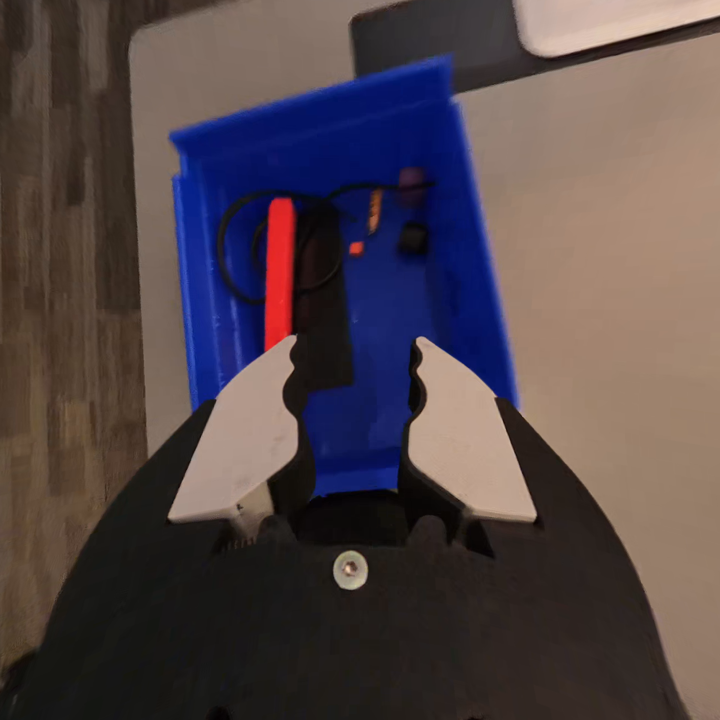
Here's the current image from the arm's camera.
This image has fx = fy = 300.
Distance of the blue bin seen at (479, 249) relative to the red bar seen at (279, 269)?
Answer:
173 millimeters
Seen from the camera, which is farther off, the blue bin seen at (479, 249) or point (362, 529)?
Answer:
point (362, 529)
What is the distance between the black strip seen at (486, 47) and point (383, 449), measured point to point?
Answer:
413 millimeters
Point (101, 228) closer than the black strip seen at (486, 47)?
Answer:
nope
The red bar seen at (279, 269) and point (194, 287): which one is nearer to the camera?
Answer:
point (194, 287)
